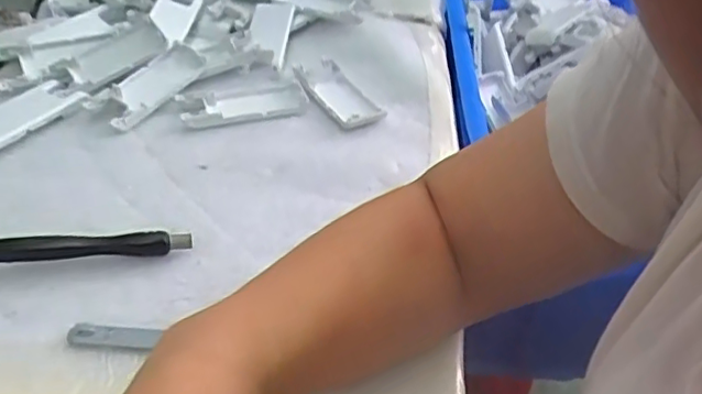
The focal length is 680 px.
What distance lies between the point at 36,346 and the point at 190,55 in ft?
0.980

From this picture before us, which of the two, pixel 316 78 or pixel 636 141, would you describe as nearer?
pixel 636 141

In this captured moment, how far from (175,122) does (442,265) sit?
0.954 feet

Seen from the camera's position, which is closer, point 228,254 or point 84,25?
point 228,254

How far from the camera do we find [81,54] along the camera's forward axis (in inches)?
22.77

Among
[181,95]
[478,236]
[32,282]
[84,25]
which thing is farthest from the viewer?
[84,25]

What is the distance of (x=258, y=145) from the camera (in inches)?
20.89

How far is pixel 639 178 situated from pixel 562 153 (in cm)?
3.9

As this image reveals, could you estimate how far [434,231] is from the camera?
1.162ft

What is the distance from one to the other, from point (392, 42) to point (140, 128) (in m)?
0.255

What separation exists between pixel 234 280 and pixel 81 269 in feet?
0.302

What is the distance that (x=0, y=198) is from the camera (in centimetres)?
46.4

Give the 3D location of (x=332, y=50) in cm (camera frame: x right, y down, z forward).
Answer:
(-1.7, -13.6, 62.6)

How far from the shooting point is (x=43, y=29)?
1.975ft

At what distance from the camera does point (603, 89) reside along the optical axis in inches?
11.66

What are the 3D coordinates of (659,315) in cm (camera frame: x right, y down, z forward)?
(11.9, 4.6, 26.2)

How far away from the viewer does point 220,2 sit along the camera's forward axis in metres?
0.669

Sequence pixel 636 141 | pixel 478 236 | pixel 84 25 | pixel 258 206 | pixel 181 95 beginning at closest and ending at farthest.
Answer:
pixel 636 141, pixel 478 236, pixel 258 206, pixel 181 95, pixel 84 25

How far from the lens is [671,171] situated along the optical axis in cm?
28.2

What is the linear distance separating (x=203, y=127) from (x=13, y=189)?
0.480ft

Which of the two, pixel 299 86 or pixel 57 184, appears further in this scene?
pixel 299 86

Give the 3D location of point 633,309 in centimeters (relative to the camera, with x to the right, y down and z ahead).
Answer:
(11.7, 4.7, 28.0)

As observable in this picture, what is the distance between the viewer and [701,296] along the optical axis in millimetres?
247
